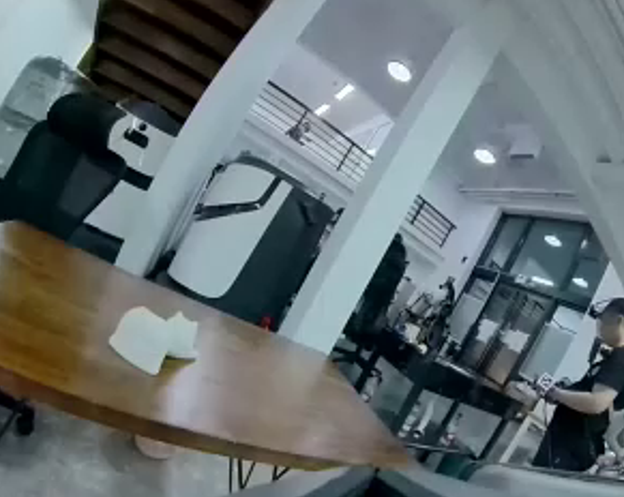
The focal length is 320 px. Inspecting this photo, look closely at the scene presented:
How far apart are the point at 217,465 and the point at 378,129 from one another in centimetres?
698.1

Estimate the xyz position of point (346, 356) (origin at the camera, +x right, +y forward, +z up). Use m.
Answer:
(0.272, 2.582, -0.901)

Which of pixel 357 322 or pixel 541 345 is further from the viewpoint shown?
pixel 541 345

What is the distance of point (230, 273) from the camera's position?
5.754ft

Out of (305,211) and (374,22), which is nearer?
(305,211)

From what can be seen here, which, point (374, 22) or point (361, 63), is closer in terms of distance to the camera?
point (374, 22)

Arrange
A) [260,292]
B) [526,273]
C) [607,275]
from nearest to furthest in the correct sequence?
[260,292], [607,275], [526,273]

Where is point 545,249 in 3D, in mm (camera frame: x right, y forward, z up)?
(5188, 6155, 169)

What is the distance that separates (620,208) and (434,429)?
8.954 ft

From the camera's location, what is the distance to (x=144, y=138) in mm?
1928

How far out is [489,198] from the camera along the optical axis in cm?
679.0

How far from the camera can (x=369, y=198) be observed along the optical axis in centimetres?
148.4

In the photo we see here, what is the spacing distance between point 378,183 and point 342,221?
26.2cm

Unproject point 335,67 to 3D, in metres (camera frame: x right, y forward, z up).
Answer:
(0.356, 6.027, 3.486)

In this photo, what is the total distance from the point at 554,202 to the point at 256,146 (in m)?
6.29

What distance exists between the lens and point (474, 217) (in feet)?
21.94

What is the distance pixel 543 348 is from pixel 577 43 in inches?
234.32

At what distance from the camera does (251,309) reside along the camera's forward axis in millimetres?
1795

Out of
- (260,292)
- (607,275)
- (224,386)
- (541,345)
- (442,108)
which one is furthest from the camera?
(541,345)

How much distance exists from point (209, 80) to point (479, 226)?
20.230ft

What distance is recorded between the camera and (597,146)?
6.496 feet

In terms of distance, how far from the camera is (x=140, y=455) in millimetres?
1102

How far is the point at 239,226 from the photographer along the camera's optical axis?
1764 millimetres
